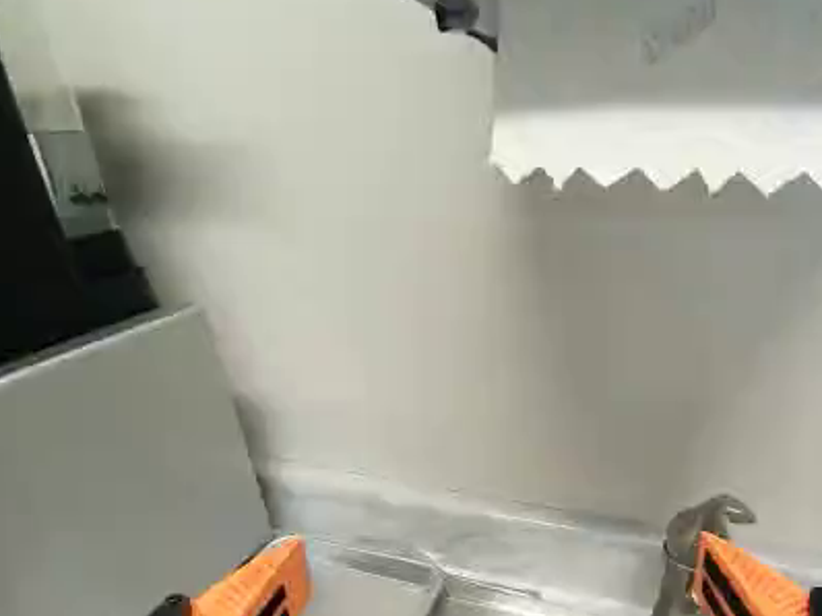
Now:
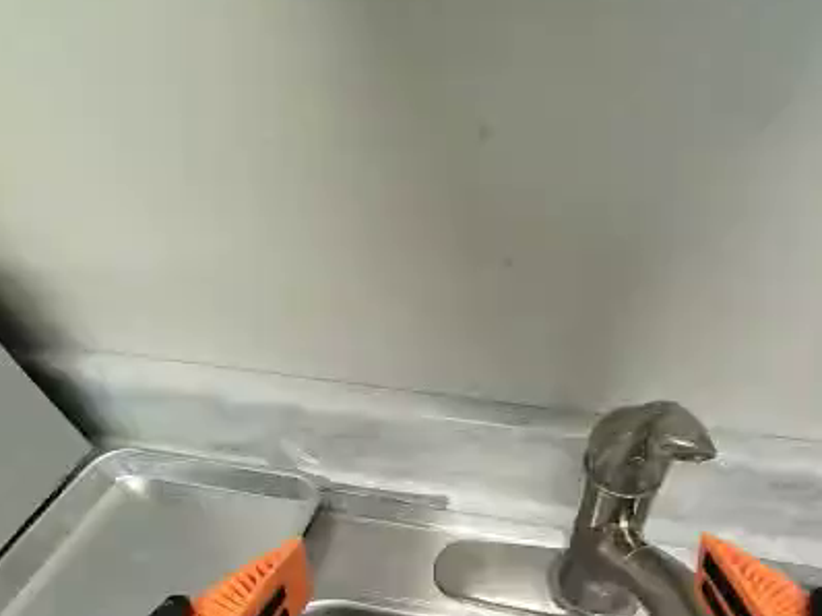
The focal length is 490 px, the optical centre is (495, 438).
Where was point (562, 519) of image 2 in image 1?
[644, 615]
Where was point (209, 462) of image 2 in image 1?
[354, 549]
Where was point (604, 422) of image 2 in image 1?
[678, 515]
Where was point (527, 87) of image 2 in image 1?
[627, 318]
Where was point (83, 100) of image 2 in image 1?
[357, 309]
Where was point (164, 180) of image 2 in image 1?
[389, 355]
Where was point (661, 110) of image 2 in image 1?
[708, 332]
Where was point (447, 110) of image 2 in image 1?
[578, 327]
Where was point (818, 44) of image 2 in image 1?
[798, 302]
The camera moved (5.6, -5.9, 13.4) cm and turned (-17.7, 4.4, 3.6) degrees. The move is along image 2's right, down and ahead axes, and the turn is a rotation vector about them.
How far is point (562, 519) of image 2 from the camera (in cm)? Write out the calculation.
Match in image 1: (644, 615)
Lens distortion: small
Corrected for the turn = (644, 615) rotated by (17.7, -4.4, -3.6) degrees = (602, 447)
Disparity in y = 447 - 519 = -72 px
Pixels from centre = 447 - 438 = 9 px
Depth = (focal length * move down - pixels from centre * move ahead) / disparity = (490 * (-5.9) - 9 * 13.4) / (-72) = (-2891 - 120.6) / (-72) = -3011.6 / (-72) = 41.8 cm
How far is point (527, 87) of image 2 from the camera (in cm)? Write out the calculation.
Match in image 1: (627, 318)
Lens distortion: small
Corrected for the turn = (627, 318) rotated by (17.7, -4.4, -3.6) degrees = (589, 134)
Disparity in x = 589 - 527 = 62 px
Pixels from centre = 589 - 495 = 94 px
Depth = (focal length * move right - pixels from centre * move ahead) / disparity = (490 * 5.6 - 94 * 13.4) / 62 = (2744 - 1259.6) / 62 = 1484.4 / 62 = 23.9 cm
